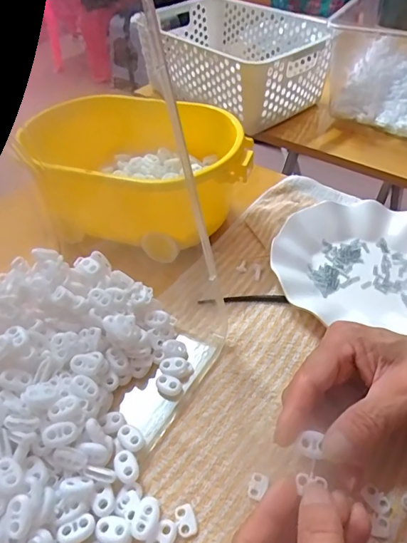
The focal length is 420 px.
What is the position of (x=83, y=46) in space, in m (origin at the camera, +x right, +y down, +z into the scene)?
(-0.587, -1.100, 2.070)

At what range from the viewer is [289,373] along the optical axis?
0.35m

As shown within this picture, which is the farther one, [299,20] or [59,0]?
[59,0]

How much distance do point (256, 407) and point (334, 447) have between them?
91mm

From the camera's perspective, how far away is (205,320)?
388 mm

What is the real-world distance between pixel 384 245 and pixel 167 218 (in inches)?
9.06

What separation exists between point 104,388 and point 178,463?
3.11 inches

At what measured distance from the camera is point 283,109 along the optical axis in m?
0.64

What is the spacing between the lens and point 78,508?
0.871ft

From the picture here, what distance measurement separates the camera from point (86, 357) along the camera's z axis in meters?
0.32

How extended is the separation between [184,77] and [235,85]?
0.392ft

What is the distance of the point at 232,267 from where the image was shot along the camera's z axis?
43.2 centimetres

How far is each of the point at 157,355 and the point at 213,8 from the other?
0.70 m

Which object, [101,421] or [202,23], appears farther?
[202,23]

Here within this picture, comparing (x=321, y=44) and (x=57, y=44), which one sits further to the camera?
(x=57, y=44)

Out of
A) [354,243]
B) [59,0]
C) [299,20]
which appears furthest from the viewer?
[59,0]

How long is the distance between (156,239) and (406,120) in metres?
0.45

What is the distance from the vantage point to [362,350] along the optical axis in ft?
0.87

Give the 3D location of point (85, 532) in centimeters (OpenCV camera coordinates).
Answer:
(-7.2, 15.9, 25.8)

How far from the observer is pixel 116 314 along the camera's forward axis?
352 mm

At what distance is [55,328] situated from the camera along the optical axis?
0.34 meters

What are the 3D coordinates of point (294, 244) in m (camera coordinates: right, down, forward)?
(0.094, -0.028, 0.438)

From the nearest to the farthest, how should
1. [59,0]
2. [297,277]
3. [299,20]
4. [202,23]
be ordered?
[297,277]
[299,20]
[202,23]
[59,0]
